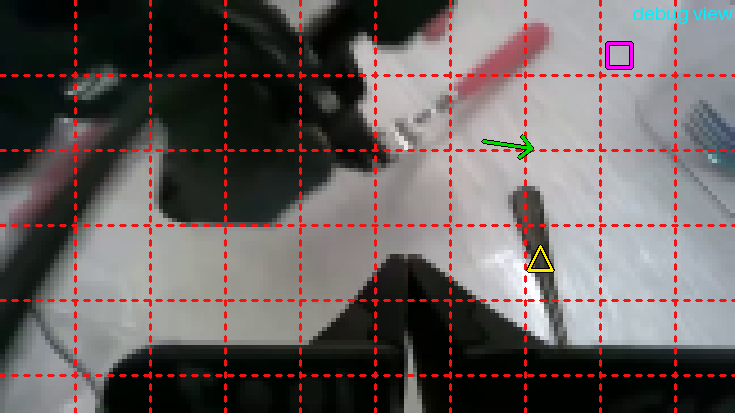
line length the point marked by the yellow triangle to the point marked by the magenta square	17.0 cm
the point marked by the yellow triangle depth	23.3 cm
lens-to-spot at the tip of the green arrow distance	26.3 cm
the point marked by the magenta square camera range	27.4 cm
